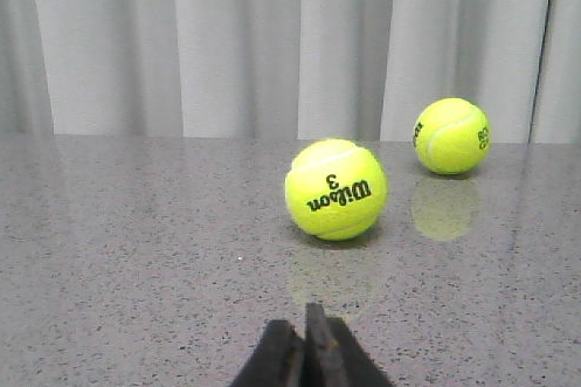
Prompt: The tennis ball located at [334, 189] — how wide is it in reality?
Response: 7.1 cm.

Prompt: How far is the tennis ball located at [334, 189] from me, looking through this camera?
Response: 37.3 cm.

